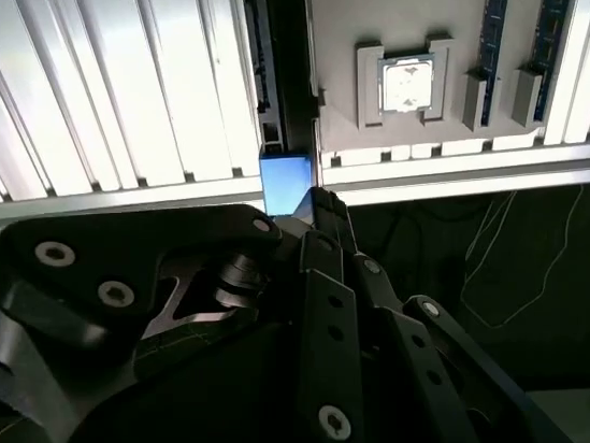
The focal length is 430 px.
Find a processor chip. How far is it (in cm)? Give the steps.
Position in the image: (406, 75)
Opposite edges: (407, 58), (407, 111)
Size in the image = 111 − 58 = 53 px
True size ≈ 3.4 cm
Distance from the camera = focal length × true size / size in the image = 430 × 3.4 / 53 = 27.6 cm
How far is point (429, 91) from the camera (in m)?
0.290
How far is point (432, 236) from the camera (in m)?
1.368
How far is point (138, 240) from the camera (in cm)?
8.6
